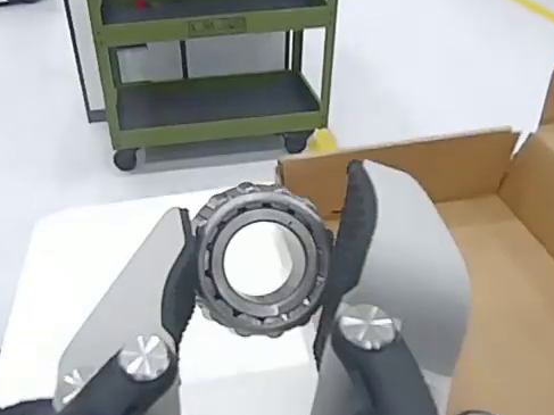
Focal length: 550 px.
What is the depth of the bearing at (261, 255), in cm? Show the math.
True size: about 3.3 cm
Edge pixels: (259, 334), (264, 185)
Size in pixels = sqrt((264 - 259)^2 + (334 - 185)^2) = 149 px
Depth = focal length * true size / size in pixels = 550 * 3.3 / 149 = 12.2 cm
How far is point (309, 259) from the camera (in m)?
0.12
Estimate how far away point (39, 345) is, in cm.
40.1
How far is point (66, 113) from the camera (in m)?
1.94
